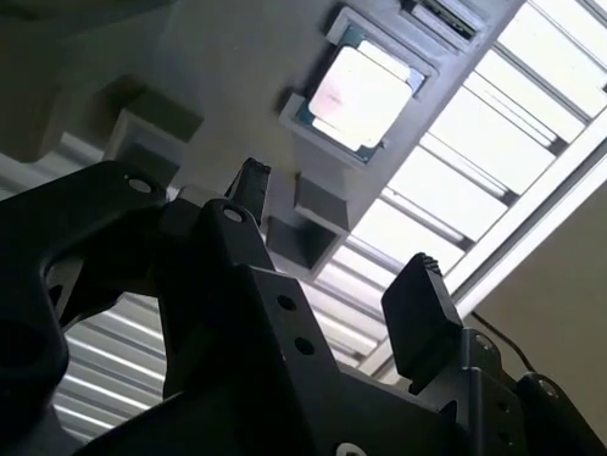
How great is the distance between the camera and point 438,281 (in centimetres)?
14.3

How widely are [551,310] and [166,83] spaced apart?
1388mm

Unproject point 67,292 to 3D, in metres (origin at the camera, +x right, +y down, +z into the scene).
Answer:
(-0.042, 0.011, 0.086)

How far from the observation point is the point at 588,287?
130.9cm

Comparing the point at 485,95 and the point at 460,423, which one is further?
the point at 485,95

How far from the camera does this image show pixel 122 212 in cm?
9.4

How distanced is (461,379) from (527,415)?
0.063 ft

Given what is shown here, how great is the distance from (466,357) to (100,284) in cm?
8.1

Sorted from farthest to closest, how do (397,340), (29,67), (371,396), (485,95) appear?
(485,95)
(397,340)
(29,67)
(371,396)

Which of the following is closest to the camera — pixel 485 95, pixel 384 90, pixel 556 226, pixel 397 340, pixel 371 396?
pixel 371 396

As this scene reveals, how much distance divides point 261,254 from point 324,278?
0.753ft

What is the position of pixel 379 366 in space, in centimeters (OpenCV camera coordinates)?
(5.8, 10.6, 36.2)

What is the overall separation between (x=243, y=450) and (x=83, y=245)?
0.045 meters

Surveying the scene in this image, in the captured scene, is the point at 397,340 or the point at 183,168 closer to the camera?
the point at 397,340

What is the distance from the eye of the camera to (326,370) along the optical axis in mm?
74

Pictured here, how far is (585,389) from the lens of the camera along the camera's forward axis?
151.2cm

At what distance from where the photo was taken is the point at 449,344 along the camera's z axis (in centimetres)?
11.9

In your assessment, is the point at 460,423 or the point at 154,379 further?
the point at 154,379

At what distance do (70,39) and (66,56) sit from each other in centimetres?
1.3

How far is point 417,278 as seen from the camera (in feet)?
0.480

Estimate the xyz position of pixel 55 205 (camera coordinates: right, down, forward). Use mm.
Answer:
(-44, -4, 86)

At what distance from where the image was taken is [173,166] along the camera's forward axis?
0.277 m

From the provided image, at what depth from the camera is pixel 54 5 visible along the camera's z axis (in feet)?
0.786
